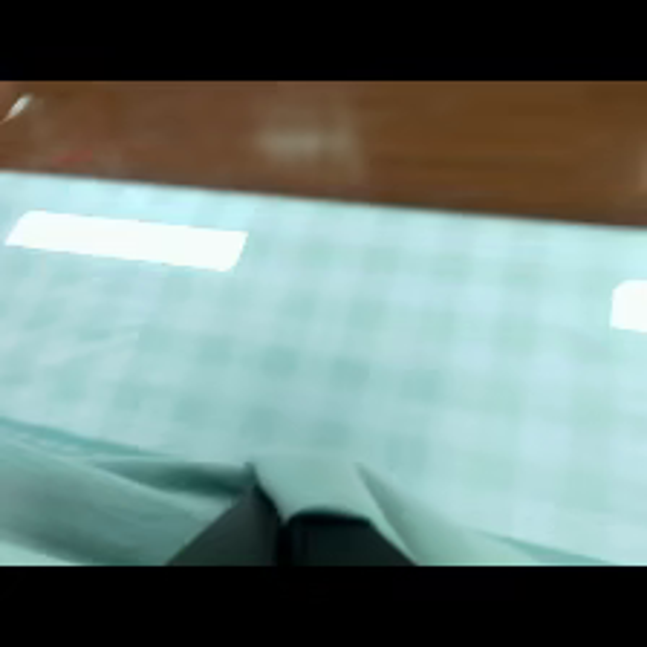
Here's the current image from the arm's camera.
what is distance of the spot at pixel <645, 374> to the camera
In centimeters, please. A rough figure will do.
63 centimeters.
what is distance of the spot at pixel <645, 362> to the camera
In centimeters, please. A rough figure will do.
63 centimeters.
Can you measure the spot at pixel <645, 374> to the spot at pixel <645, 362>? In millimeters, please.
12 millimeters.
